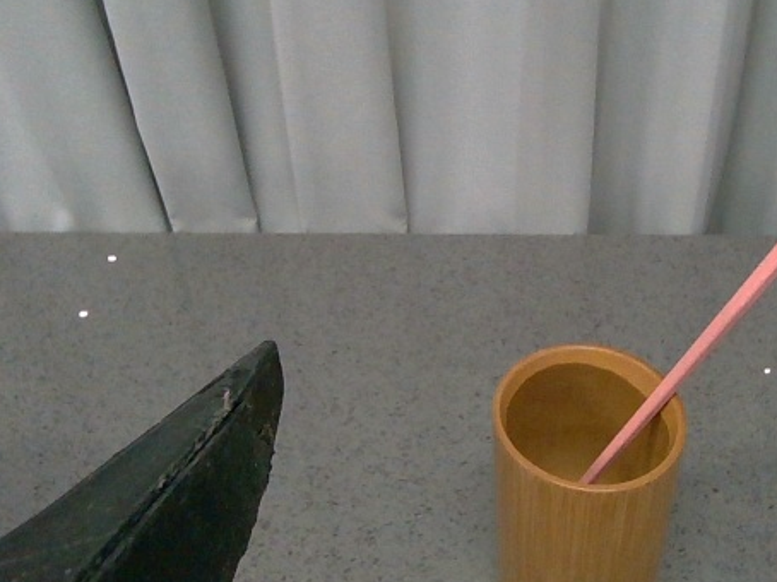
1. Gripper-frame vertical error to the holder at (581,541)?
Down: 178 mm
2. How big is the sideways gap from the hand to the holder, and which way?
Right: 27 mm
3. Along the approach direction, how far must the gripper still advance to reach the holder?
90 mm
